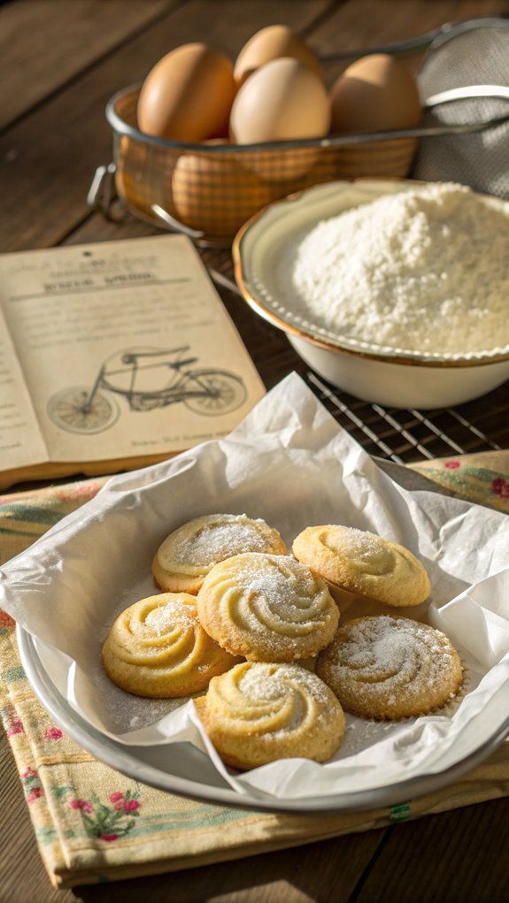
Prompt: distance camera the wire mesh basket at (x=234, y=171)
Give it in m.
Response: 0.675

Prompt: From where this photo was taken, how far away is the brown egg at (x=281, y=117) (m)?
Response: 0.677

Prompt: What does the brown egg at (x=281, y=117) measure across (m)?
Response: 0.048

Prompt: Measure longest side of the swirled butter cookie at (x=270, y=715). Give it in m.
Response: 0.047

